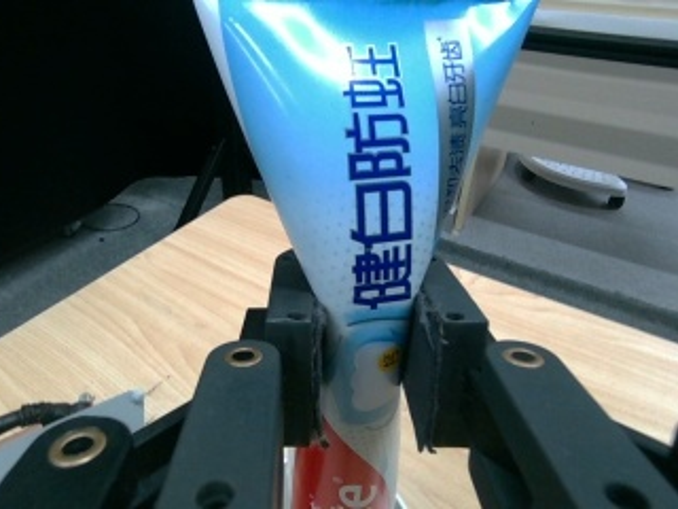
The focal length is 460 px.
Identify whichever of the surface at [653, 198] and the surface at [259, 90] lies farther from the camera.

The surface at [653, 198]

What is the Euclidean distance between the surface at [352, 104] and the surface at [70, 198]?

1.56m

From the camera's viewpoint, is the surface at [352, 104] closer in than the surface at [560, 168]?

Yes

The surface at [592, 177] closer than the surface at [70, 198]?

No

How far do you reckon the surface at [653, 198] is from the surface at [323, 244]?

2.22m

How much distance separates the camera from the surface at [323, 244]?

0.08m

